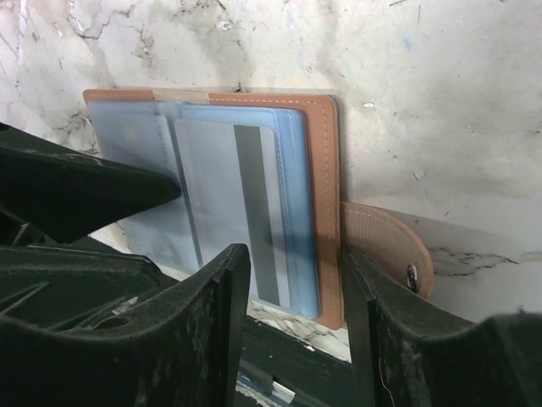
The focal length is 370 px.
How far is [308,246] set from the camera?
0.492 feet

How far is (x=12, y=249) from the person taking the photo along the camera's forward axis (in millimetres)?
133

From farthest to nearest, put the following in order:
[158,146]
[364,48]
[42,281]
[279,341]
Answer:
1. [279,341]
2. [158,146]
3. [42,281]
4. [364,48]

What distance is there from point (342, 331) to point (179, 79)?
138 mm

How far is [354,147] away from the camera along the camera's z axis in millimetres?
129

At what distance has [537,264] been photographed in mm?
105

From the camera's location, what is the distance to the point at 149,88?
0.19m

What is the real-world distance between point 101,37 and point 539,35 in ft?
0.63

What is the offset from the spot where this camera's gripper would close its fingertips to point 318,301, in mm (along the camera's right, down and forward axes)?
(11, 24, 13)

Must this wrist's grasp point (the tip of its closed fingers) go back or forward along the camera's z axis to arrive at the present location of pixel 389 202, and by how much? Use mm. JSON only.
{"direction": "back", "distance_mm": 20}

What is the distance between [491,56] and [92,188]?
16.9 centimetres

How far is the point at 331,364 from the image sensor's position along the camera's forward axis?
0.19m

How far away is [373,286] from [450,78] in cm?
6.3

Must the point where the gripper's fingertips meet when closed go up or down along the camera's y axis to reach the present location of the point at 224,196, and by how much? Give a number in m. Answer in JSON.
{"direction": "up", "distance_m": 0.023}

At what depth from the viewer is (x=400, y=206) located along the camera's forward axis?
127 mm

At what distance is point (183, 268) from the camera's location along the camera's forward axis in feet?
0.71

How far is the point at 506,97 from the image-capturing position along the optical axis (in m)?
0.09

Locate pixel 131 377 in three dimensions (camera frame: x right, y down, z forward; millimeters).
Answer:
(-20, 25, 55)

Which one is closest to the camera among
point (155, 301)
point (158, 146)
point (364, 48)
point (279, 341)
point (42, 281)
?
point (155, 301)

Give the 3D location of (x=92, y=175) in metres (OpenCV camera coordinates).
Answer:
(-0.080, -0.013, 0.174)

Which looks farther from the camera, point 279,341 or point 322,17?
point 279,341

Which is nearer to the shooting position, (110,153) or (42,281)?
(42,281)

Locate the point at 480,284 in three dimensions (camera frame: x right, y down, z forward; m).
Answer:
(0.072, 0.028, 0.119)

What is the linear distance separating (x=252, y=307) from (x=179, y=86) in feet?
0.40

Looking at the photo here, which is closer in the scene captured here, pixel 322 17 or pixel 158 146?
pixel 322 17

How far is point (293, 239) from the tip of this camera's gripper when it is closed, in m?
0.006

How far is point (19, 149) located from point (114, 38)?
0.07 m
